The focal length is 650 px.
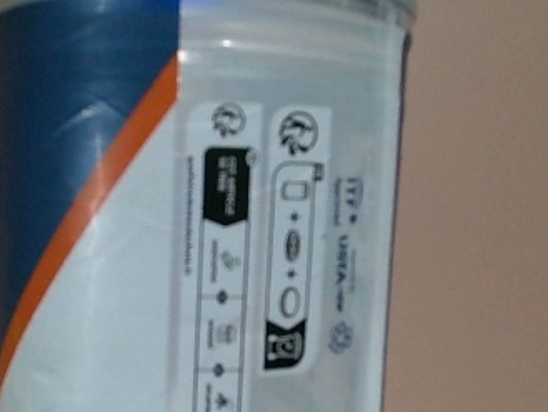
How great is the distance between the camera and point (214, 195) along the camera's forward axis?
0.299 ft

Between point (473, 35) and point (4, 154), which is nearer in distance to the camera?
point (4, 154)

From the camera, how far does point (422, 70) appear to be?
0.342 m

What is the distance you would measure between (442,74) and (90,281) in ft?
0.948

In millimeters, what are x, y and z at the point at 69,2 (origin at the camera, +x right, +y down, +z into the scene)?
(-29, -28, 90)

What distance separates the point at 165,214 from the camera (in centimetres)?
9.0

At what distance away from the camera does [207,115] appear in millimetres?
90

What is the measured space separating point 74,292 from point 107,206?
1.4 centimetres

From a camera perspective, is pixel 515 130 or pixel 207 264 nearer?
pixel 207 264

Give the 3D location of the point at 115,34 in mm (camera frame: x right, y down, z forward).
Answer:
(-22, -23, 88)

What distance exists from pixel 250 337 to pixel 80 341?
25 mm

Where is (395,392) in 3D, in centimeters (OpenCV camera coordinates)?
(6.1, 9.4, 32.2)

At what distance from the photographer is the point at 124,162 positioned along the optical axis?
0.294 ft

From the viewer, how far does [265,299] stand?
0.094 m

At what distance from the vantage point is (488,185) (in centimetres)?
34.3

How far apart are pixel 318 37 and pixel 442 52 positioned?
0.268 m

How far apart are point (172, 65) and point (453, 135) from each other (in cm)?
27.5

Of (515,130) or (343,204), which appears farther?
(515,130)

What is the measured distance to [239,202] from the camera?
0.092m

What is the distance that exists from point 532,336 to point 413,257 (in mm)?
76

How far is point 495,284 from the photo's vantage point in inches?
13.32
